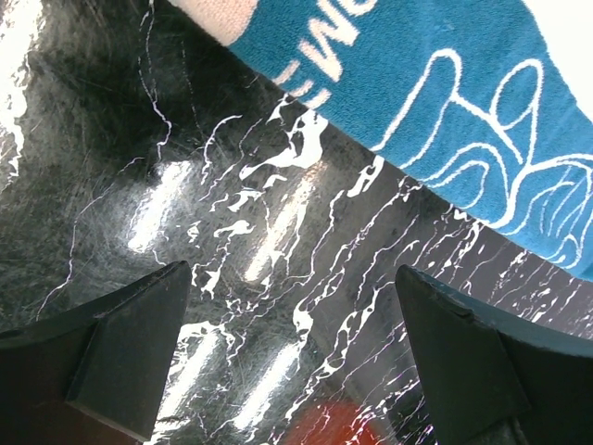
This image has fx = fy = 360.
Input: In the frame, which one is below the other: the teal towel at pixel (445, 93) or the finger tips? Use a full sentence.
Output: The finger tips appear below the teal towel at pixel (445, 93) in the frame.
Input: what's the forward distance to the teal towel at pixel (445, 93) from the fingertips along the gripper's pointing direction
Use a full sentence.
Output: Projected onto the approach axis, the distance from the fingertips to the teal towel at pixel (445, 93) comes to 11.1 centimetres.
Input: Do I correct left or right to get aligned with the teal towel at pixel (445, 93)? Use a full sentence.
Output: To grasp the teal towel at pixel (445, 93), the jaws have to slide right.
